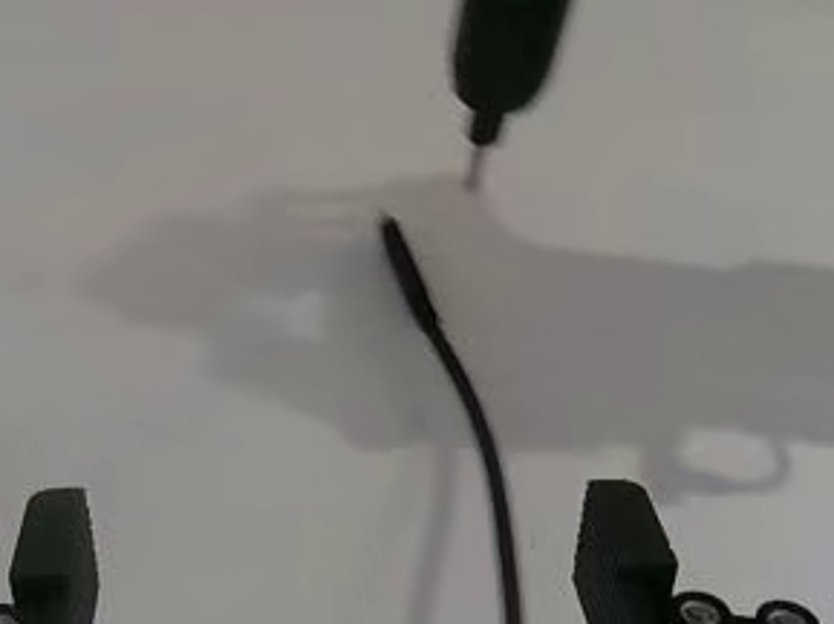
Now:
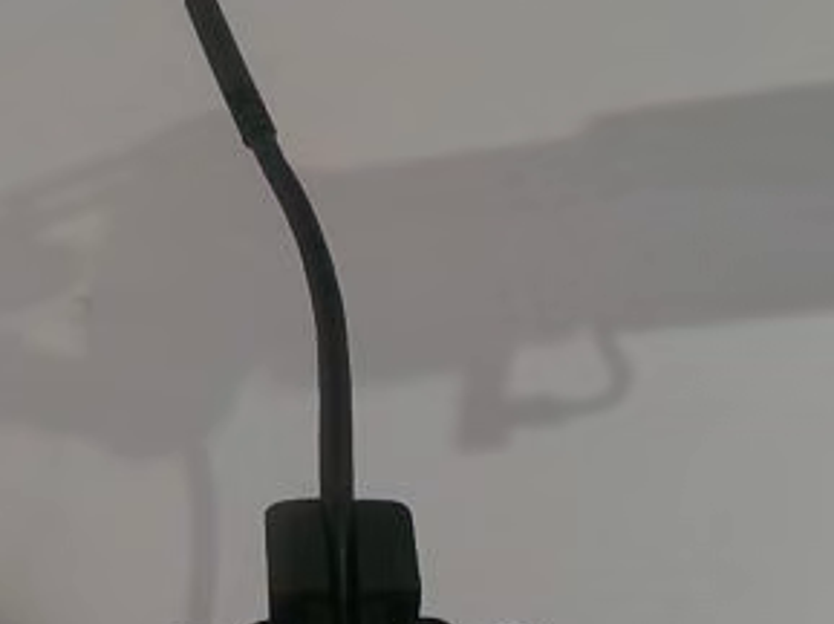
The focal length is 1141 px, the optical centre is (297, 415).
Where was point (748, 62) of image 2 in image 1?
[615, 196]
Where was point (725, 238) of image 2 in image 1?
[577, 328]
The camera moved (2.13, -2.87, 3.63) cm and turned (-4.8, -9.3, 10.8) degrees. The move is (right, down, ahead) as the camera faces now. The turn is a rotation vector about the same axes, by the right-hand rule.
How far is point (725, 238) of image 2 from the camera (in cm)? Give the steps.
In image 1: (577, 328)
Lens distortion: small
Corrected for the turn = (577, 328) rotated by (4.8, 9.3, -10.8) degrees = (755, 151)
Disparity in y = 151 - 238 = -87 px
Pixels from centre = 151 - 415 = -264 px
Depth = (focal length * move down - pixels from centre * move ahead) / disparity = (1141 * (-2.87) - (-264) * 3.63) / (-87) = (-3274.67 - (-958.32)) / (-87) = -2316.35 / (-87) = 26.6 cm
